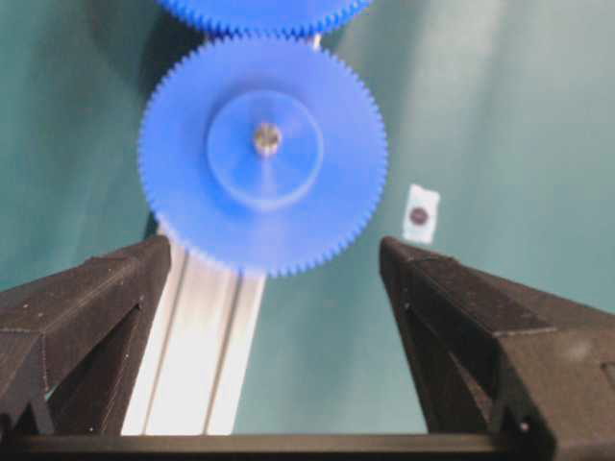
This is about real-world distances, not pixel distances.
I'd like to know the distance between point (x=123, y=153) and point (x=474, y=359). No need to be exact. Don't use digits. Twenty-nine centimetres.
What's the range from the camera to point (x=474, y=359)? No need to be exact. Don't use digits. Ten centimetres.
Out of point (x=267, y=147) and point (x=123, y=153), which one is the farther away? Point (x=123, y=153).
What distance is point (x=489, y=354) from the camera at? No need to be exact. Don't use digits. Nine centimetres.
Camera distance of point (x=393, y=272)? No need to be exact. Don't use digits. Fifteen centimetres.
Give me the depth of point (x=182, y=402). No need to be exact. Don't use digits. Thirty-two centimetres.
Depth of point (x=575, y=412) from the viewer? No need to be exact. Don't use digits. Seven centimetres.
